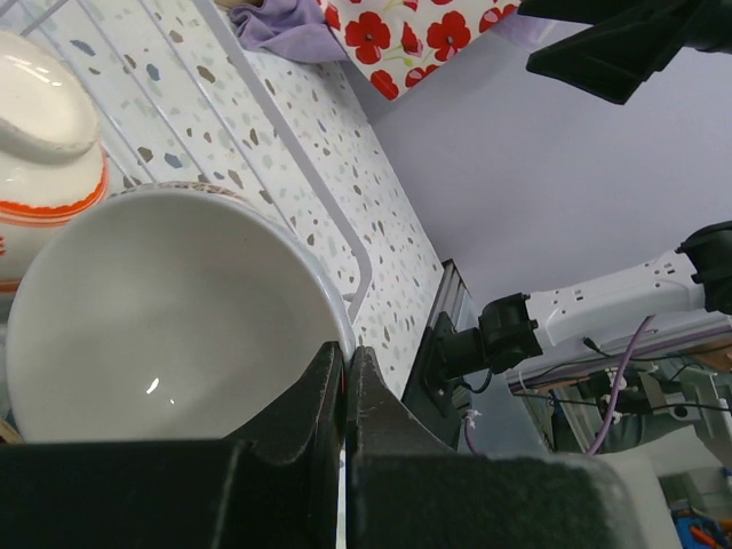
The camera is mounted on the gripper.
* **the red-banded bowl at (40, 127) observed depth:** 15.8 cm
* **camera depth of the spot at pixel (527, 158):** 80.2 cm
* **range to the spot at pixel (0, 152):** 14.9 cm
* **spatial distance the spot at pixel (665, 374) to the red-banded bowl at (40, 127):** 113.0 cm
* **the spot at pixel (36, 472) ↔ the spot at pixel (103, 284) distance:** 13.1 cm
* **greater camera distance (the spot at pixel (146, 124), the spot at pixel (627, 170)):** the spot at pixel (627, 170)
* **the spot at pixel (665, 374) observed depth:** 95.8 cm
